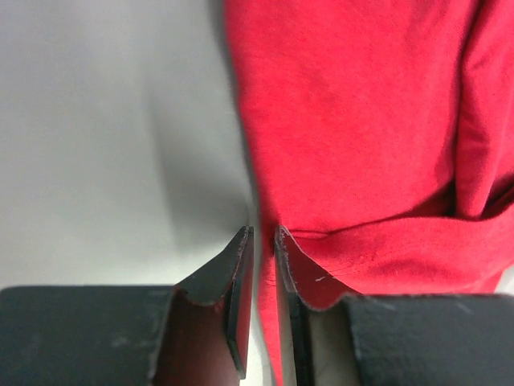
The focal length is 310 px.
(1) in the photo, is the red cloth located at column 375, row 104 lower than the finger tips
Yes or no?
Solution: No.
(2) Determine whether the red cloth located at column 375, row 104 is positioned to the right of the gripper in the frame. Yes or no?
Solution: Yes
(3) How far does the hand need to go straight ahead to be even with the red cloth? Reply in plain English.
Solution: The axial distance from the jaws to the red cloth is 1.5 inches.
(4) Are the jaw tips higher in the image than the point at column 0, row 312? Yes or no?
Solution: Yes.
